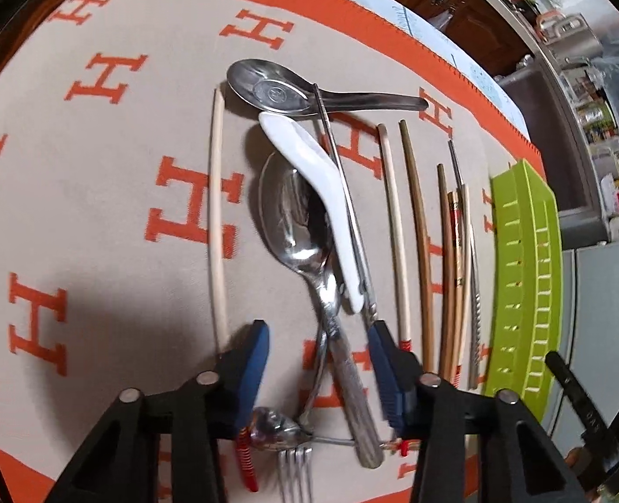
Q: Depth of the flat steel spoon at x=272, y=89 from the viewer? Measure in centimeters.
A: 14 cm.
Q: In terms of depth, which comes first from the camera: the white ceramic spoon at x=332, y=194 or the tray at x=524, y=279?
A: The white ceramic spoon.
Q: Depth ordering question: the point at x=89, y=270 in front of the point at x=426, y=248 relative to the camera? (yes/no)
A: Yes.
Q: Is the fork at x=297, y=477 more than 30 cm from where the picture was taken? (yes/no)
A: No.
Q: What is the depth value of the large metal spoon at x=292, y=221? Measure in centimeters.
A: 13 cm.
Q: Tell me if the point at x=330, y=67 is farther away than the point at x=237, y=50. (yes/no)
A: Yes.
